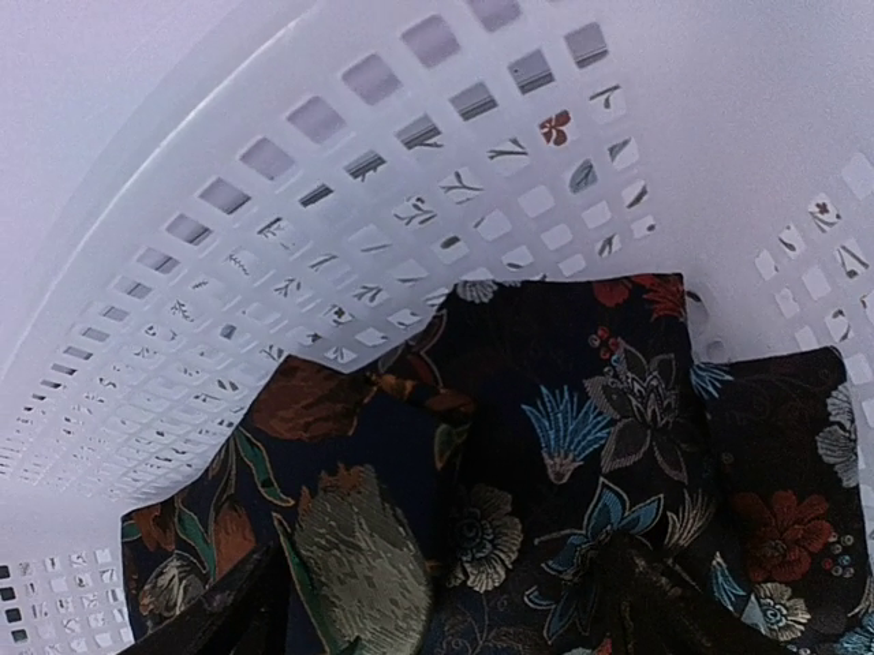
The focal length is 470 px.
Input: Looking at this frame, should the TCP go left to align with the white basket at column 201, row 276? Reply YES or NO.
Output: YES
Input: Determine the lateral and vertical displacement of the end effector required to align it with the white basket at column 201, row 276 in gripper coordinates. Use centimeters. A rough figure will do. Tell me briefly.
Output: Go 5 centimeters left and 6 centimeters up.
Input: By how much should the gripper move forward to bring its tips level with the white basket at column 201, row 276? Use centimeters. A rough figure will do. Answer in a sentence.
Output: Moving straight along its axis, the tool tip reaches the level of the white basket at column 201, row 276 after 2 centimeters.
